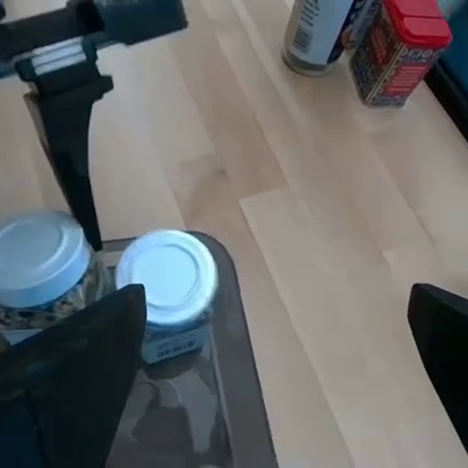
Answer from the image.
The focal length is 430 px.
Q: Which way is the white lid at <30, 258>, left or right of the gripper jaws?
(A) left (B) right
A: A
Q: How far forward, along the gripper's axis, is the white lid at <30, 258> from the tips of the jaws?
(A) 0.016 metres (B) 0.062 metres (C) 0.031 metres (D) 0.008 metres
A: B
